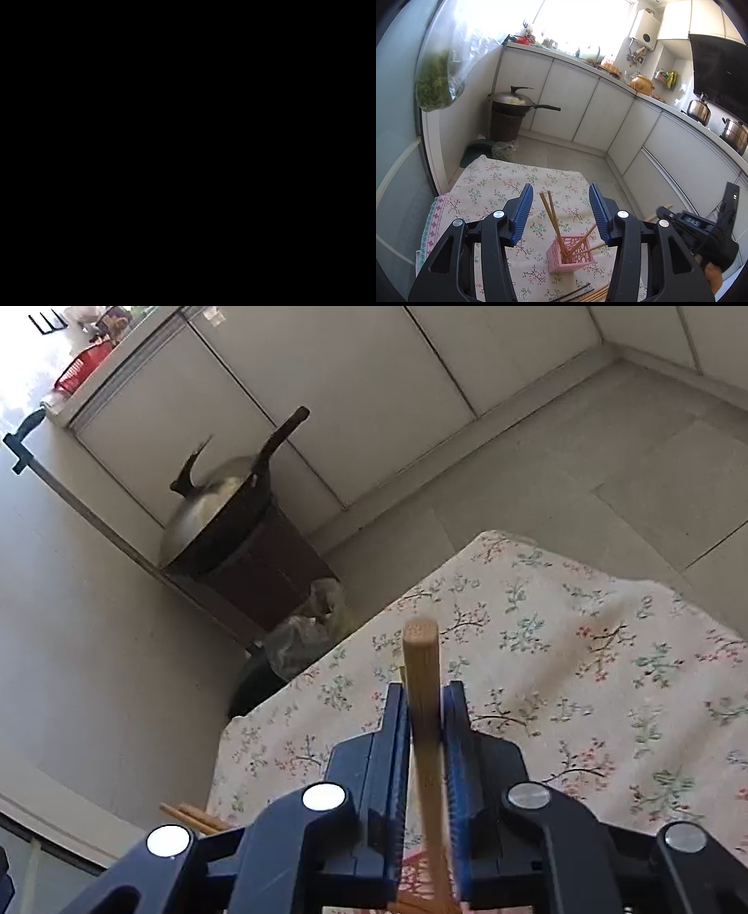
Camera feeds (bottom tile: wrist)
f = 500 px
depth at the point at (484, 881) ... 6 centimeters
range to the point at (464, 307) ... 99 centimeters
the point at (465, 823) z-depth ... 7 centimeters
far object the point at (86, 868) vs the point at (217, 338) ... the point at (217, 338)
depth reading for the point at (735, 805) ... 24 centimeters
